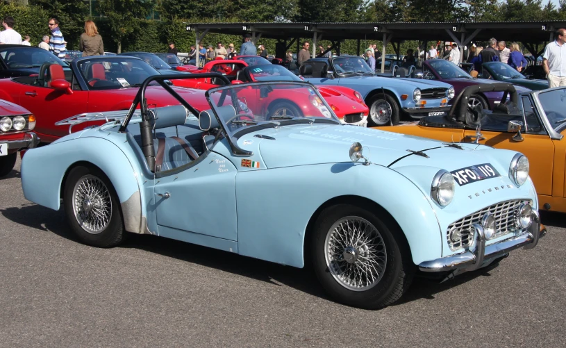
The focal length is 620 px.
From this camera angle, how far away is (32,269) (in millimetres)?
4801

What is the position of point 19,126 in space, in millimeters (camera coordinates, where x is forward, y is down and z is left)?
(8016, -620, 3416)

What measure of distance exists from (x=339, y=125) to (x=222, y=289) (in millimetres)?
1765

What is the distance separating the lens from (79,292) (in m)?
4.31

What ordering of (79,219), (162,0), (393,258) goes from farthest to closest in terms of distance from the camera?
(162,0), (79,219), (393,258)

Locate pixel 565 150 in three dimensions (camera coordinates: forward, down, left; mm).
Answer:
(5977, -228, -2728)

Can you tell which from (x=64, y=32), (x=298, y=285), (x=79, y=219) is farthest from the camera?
(x=64, y=32)

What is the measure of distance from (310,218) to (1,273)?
2446 millimetres

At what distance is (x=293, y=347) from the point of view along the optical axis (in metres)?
3.48

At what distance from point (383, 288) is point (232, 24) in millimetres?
24997

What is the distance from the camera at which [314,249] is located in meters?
4.11

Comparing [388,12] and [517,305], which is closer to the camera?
[517,305]

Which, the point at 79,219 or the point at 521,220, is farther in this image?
the point at 79,219

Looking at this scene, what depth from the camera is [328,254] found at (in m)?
4.07

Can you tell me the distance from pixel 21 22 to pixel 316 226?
37.1 metres

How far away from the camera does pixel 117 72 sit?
9.43 metres

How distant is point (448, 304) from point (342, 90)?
7995 millimetres

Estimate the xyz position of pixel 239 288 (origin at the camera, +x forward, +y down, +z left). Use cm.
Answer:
(439, 81, 31)

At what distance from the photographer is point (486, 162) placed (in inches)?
173

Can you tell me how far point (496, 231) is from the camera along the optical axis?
162 inches

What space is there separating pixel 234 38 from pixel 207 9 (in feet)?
38.8

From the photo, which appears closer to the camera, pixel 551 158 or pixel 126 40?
pixel 551 158

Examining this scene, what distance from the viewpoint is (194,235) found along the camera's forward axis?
4.73 meters
